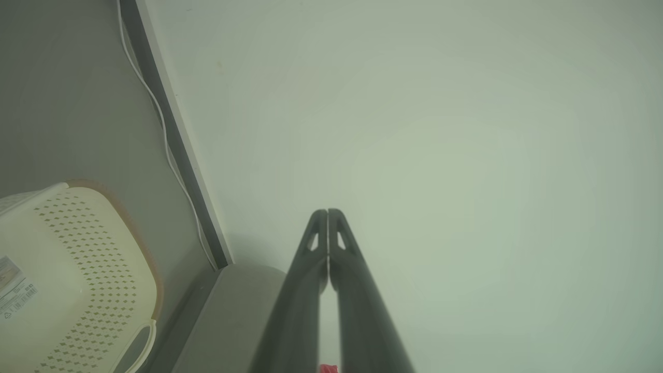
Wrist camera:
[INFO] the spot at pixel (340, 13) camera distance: 21.2in
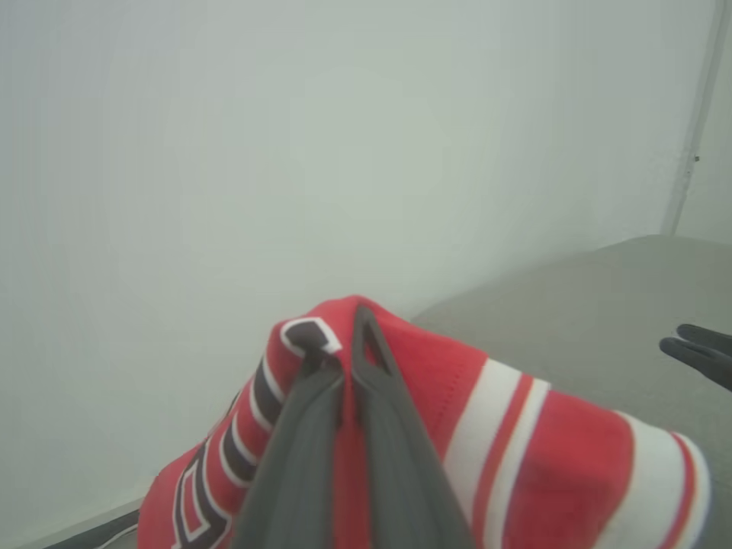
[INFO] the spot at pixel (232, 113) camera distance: 20.5in
